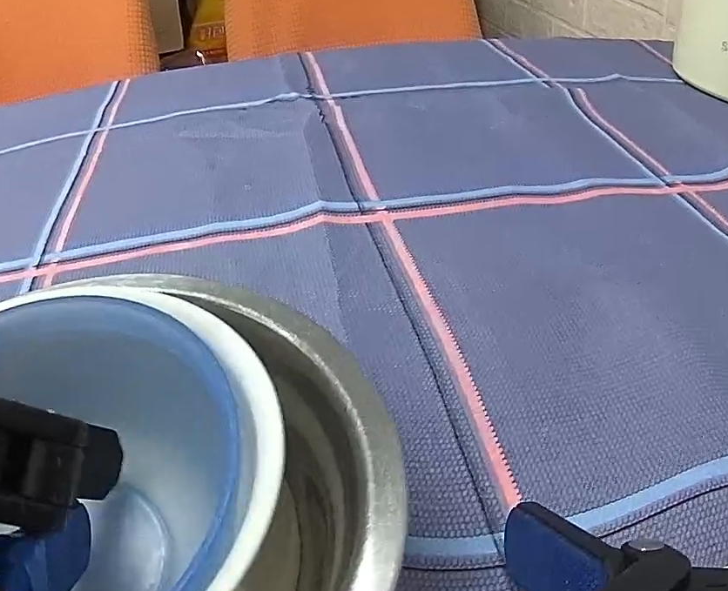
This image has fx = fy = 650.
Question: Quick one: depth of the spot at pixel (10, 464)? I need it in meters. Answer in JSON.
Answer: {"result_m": 0.083}

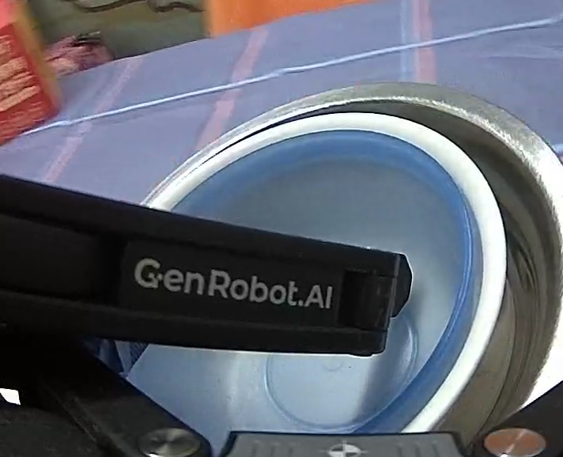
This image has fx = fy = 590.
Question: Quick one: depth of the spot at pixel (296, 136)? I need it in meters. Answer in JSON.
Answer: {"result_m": 0.160}

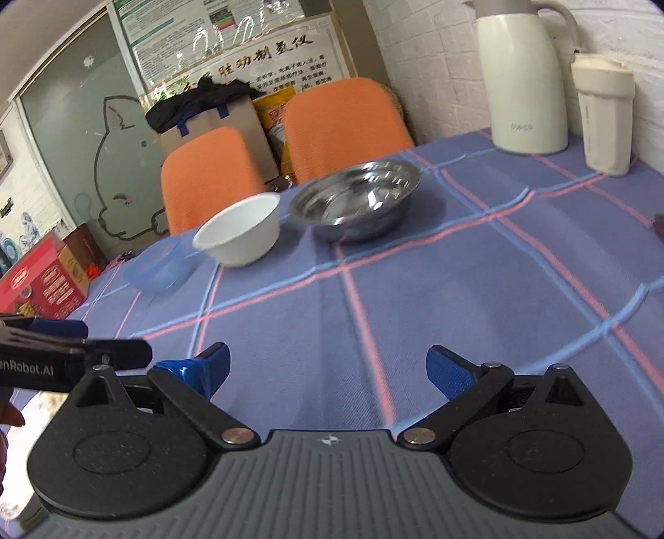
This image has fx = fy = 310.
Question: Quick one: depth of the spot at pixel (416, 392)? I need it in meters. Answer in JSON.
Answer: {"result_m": 0.161}

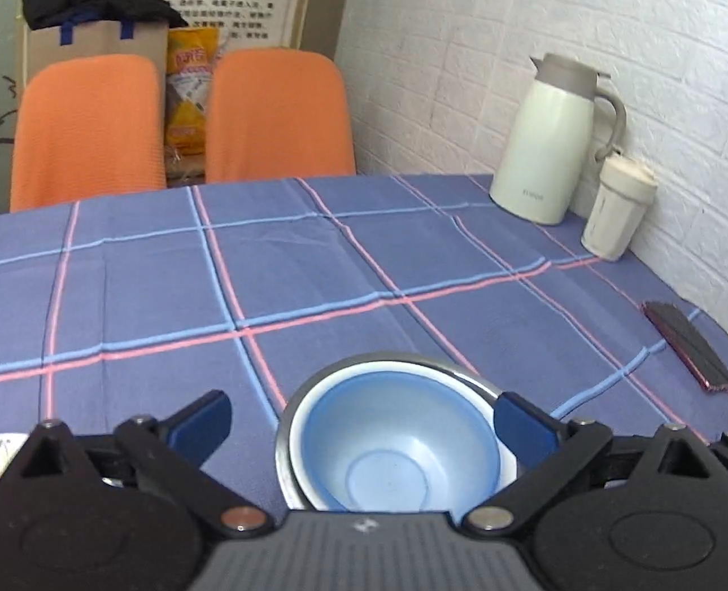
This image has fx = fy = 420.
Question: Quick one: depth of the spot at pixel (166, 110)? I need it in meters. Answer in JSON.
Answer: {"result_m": 1.041}

